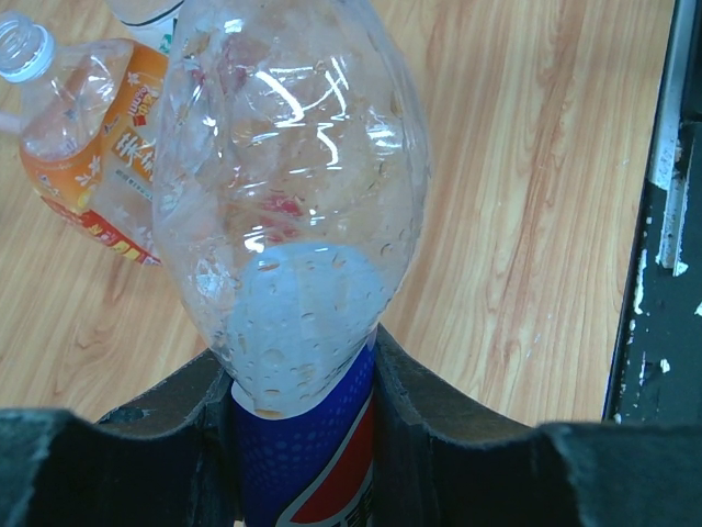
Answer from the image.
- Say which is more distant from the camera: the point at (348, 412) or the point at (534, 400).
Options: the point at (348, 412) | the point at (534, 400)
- the point at (534, 400)
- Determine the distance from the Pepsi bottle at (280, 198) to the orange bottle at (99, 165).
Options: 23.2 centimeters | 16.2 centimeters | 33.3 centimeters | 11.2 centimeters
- 23.2 centimeters
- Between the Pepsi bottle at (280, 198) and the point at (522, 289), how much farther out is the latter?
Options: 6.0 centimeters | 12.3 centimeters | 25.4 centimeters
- 25.4 centimeters
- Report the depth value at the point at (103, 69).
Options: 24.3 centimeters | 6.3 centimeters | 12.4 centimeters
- 24.3 centimeters
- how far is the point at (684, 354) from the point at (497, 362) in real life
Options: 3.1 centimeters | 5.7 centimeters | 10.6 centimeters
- 10.6 centimeters
